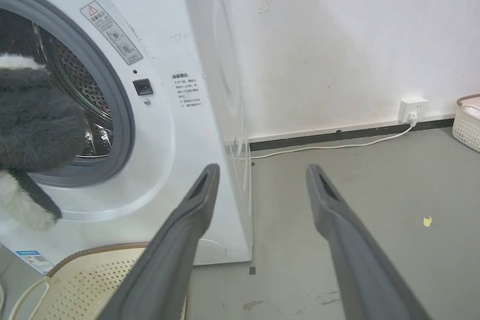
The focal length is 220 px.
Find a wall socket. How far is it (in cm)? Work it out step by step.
Location: (415, 105)
Edge pixels: (399, 110), (427, 110)
Apparent size = 427 - 399 = 28 px
Actual size ≈ 11.0 cm
Depth = focal length * actual size / apparent size = 220 * 11.0 / 28 = 86.4 cm
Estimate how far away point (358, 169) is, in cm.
81.0
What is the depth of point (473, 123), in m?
0.762
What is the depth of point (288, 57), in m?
0.778
